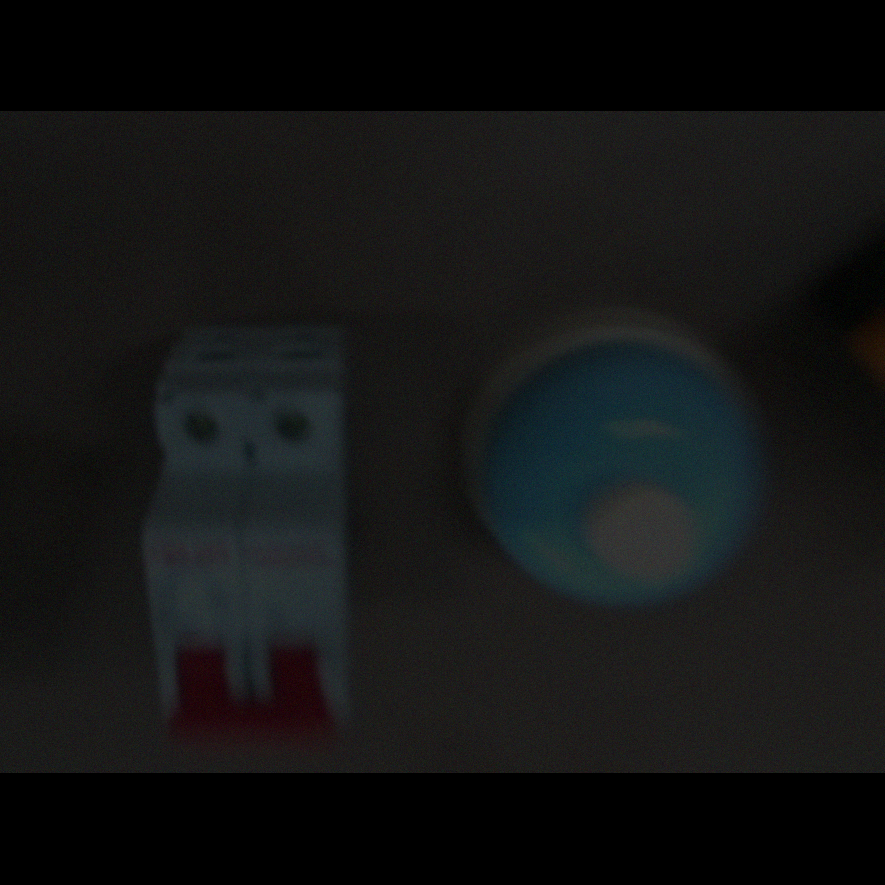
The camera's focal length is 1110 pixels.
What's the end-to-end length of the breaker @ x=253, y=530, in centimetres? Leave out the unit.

8.8

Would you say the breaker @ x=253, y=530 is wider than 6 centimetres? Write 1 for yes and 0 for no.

0

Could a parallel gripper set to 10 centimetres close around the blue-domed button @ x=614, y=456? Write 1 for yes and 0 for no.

1

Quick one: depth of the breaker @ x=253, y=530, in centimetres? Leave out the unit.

20.1

